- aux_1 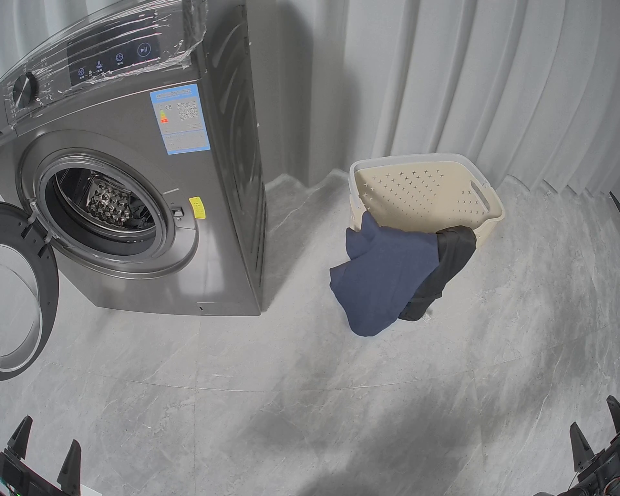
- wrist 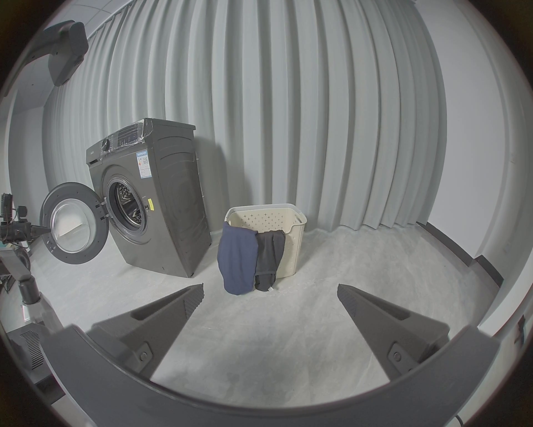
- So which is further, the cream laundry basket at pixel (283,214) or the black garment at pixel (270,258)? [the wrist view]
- The cream laundry basket.
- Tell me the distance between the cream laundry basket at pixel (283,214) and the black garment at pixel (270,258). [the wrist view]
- 32.3 cm.
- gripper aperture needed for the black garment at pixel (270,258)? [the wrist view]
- 11.0 cm.
